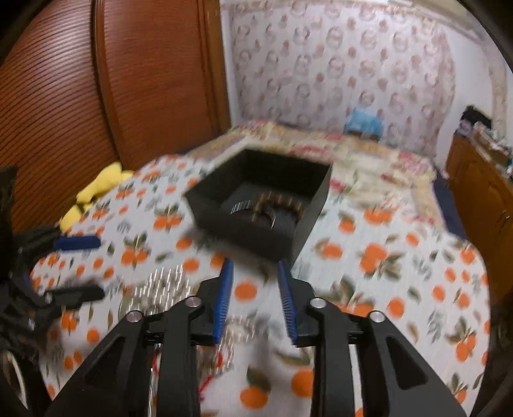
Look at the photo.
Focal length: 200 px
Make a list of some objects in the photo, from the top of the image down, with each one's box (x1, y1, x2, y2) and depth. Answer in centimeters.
- black box: [185, 149, 332, 265], 29.5 cm
- brown bead bracelet: [257, 191, 304, 223], 24.5 cm
- silver bangle: [230, 200, 276, 229], 24.5 cm

